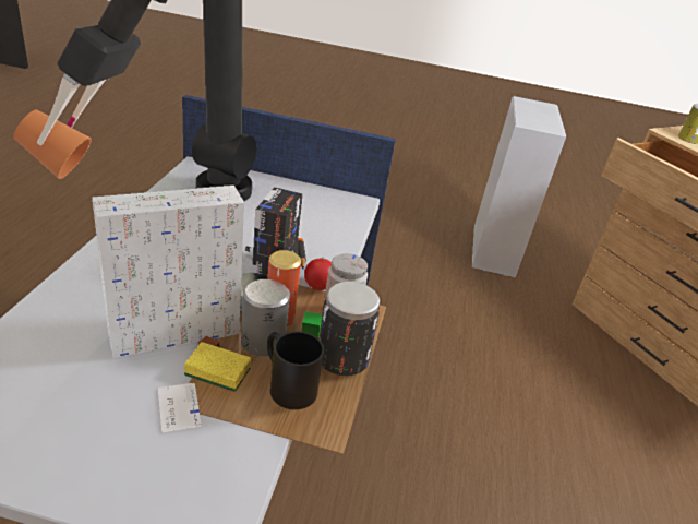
Find which of the box at column 276, row 226 and the jar at column 348, row 328 lies farther from the camera.
[A] the box
[B] the jar
Answer: A
Based on this photo, what's the distance between the box at column 276, row 226 and the block at column 312, row 323?
[A] 19.2 cm
[B] 35.8 cm
Answer: A
How far apart are the sponge at column 217, row 367 and the spot at column 121, row 8 in real space, point to point?
[A] 32.7 cm
[B] 20.4 cm
[C] 83.5 cm
[D] 52.2 cm
Answer: D
Which of the spot at column 121, row 8 and the sponge at column 217, row 367 is at the front, depth-wise?
[A] the sponge at column 217, row 367
[B] the spot at column 121, row 8
Answer: B
Tell me whether the spot at column 302, row 239 is closer to the camera than the block at column 312, row 323.
[A] No
[B] Yes
Answer: A
